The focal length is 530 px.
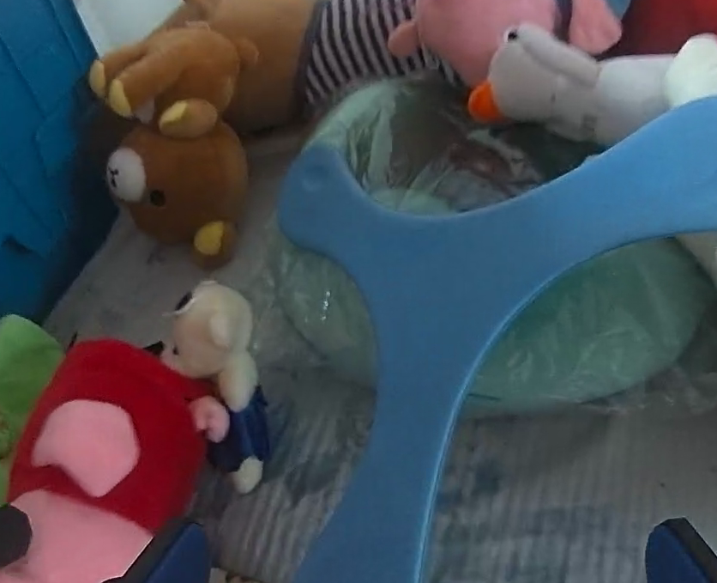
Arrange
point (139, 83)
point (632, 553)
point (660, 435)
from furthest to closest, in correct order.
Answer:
point (139, 83) → point (660, 435) → point (632, 553)

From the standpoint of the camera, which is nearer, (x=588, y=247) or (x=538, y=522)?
(x=588, y=247)

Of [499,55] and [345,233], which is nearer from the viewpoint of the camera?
[345,233]

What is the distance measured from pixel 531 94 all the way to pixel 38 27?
0.37 meters

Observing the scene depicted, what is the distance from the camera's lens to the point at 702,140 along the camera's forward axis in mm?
142

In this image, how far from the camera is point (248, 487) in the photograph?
0.880 feet

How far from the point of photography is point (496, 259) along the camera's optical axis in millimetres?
172

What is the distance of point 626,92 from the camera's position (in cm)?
21.5

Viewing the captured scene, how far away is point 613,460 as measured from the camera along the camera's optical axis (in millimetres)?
239

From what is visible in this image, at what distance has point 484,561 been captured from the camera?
0.739 ft

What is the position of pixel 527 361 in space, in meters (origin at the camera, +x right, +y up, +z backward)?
(0.073, -0.029, -0.220)

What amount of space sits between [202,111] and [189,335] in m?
0.17

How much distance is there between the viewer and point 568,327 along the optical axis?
8.42 inches

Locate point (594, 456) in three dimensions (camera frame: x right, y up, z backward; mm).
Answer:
(121, -83, -243)

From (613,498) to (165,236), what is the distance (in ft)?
1.20

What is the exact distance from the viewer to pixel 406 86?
13.05 inches

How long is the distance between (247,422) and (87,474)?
0.10 m
